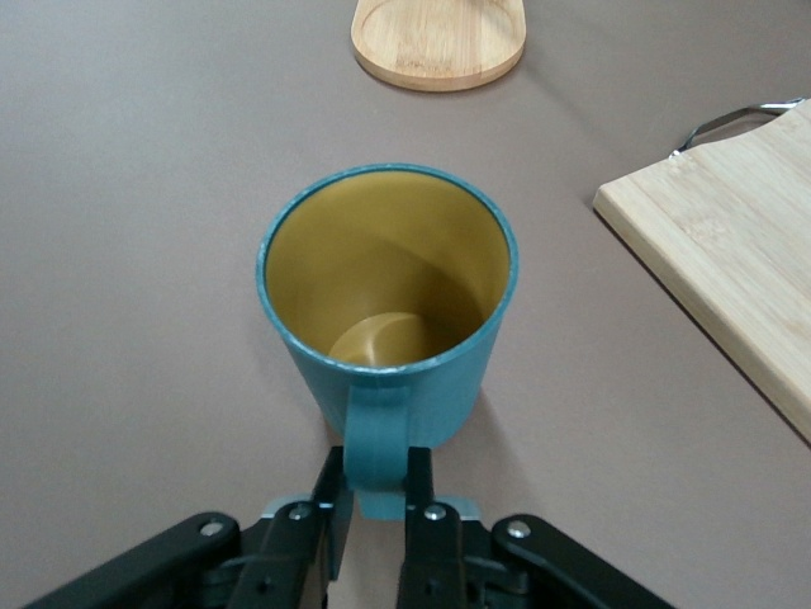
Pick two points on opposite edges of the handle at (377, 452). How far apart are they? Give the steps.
Actual span ~ 1.7 cm
Endpoints: (345, 451), (407, 454)
Span in pixels = sqrt((407 - 345)**2 + (454 - 451)**2) = 62 px
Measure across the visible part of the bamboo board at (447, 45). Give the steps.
Actual span ~ 13.0 cm
Endpoints: (354, 45), (523, 45)
Span in pixels = 523 - 354 = 169 px
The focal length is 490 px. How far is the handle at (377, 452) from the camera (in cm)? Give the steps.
Depth = focal length * actual span / span in pixels = 490 * 1.7 / 62 = 13.4 cm
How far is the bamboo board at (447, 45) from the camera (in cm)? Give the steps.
Depth = focal length * actual span / span in pixels = 490 * 13.0 / 169 = 37.7 cm
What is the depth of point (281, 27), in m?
0.410
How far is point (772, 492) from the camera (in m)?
0.213
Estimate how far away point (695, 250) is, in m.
0.261
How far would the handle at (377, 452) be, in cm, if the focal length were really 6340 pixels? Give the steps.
Depth = focal length * actual span / span in pixels = 6340 * 1.7 / 62 = 173.8 cm
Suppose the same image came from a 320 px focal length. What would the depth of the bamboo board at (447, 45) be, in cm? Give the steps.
Depth = focal length * actual span / span in pixels = 320 * 13.0 / 169 = 24.6 cm
